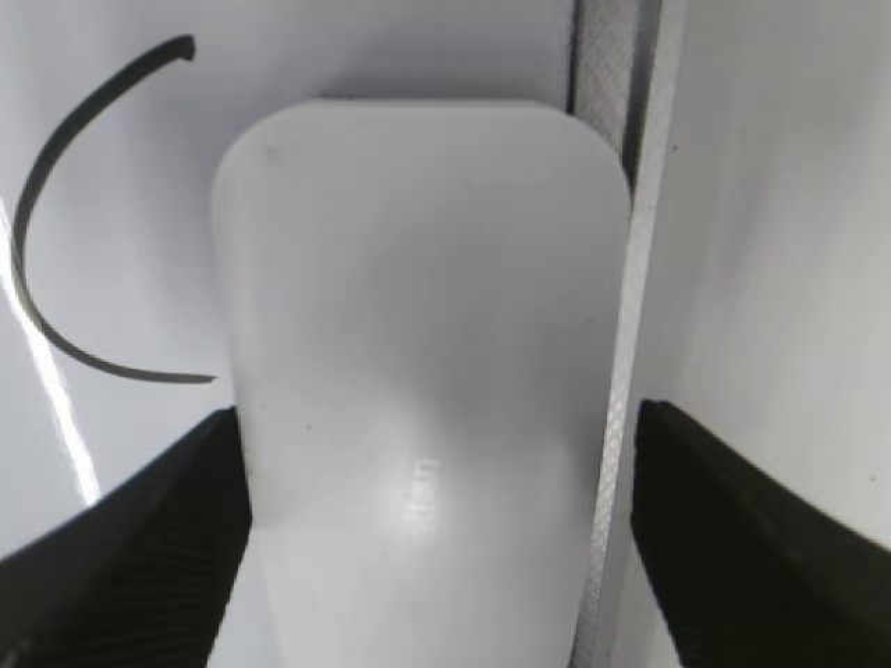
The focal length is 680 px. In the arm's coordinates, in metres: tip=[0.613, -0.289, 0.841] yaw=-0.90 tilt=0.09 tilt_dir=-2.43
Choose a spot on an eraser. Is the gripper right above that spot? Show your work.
Eraser: pixel (418, 350)
Where the gripper would land: (442, 452)
Offset right in the picture ~ -0.003 m
Offset up in the picture ~ 0.023 m
Picture right, in the arm's axes = (cos(yaw), sin(yaw)) = (cos(-0.90), sin(-0.90)) = (0.622, -0.783)
Picture up, in the arm's axes = (-sin(yaw), cos(yaw)) = (0.783, 0.622)
Move = offset right * picture right + offset up * picture up = -0.003 * (0.622, -0.783) + 0.023 * (0.783, 0.622) = (0.016, 0.017) m
Target = tip + move = (0.613, -0.289) + (0.016, 0.017) = (0.629, -0.272) m
Distance to move = sqrt(0.016**2 + 0.017**2) = 0.023 m
Lined up (within 0.02 m)? 0.023 >= 0.02, so no
